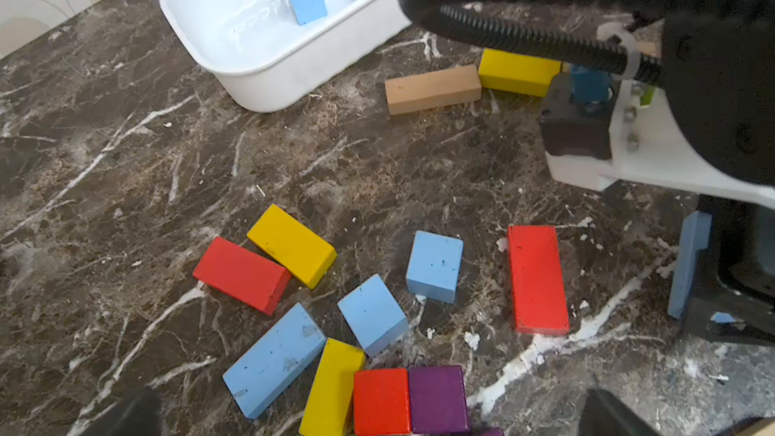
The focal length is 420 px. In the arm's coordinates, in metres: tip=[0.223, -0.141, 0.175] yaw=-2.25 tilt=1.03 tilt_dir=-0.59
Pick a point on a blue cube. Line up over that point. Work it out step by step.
Blue cube: at (435, 260)
Spot straight below the gripper: (413, 432)
Offset right in the picture: about 0.018 m
Offset up in the picture: about 0.084 m
Picture right, in the arm's axes = (cos(yaw), sin(yaw)) = (cos(-2.25), sin(-2.25)) = (-0.628, -0.778)
Picture up, in the arm's axes = (-sin(yaw), cos(yaw)) = (0.778, -0.628)
Move = offset right * picture right + offset up * picture up = 0.018 * (-0.628, -0.778) + 0.084 * (0.778, -0.628) = (0.054, -0.067) m
Goal = tip + move = (0.223, -0.141) + (0.054, -0.067) = (0.277, -0.208) m
Distance to move = sqrt(0.054^2 + (-0.067)^2) = 0.086 m
Lined up to begin with (within 0.02 m)? 0.086 >= 0.02, so no
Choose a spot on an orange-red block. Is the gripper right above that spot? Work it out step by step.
Orange-red block: at (230, 268)
Spot straight below the gripper: (413, 432)
Offset right in the picture: about -0.120 m
Offset up in the picture: about 0.092 m
Picture right, in the arm's axes = (cos(yaw), sin(yaw)) = (cos(-2.25), sin(-2.25)) = (-0.628, -0.778)
Picture up, in the arm's axes = (-sin(yaw), cos(yaw)) = (0.778, -0.628)
Move = offset right * picture right + offset up * picture up = -0.120 * (-0.628, -0.778) + 0.092 * (0.778, -0.628) = (0.147, 0.036) m
Goal = tip + move = (0.223, -0.141) + (0.147, 0.036) = (0.370, -0.105) m
Distance to move = sqrt(0.147^2 + 0.036^2) = 0.151 m
Lined up (within 0.02 m)? 0.151 >= 0.02, so no
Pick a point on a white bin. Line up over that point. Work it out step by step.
White bin: at (226, 6)
Spot straight below the gripper: (413, 432)
Offset right in the picture: about -0.169 m
Offset up in the picture: about 0.346 m
Picture right, in the arm's axes = (cos(yaw), sin(yaw)) = (cos(-2.25), sin(-2.25)) = (-0.628, -0.778)
Picture up, in the arm's axes = (-sin(yaw), cos(yaw)) = (0.778, -0.628)
Move = offset right * picture right + offset up * picture up = -0.169 * (-0.628, -0.778) + 0.346 * (0.778, -0.628) = (0.375, -0.086) m
Goal = tip + move = (0.223, -0.141) + (0.375, -0.086) = (0.598, -0.227) m
Distance to move = sqrt(0.375^2 + (-0.086)^2) = 0.385 m
Lined up to begin with (within 0.02 m)? 0.385 >= 0.02, so no
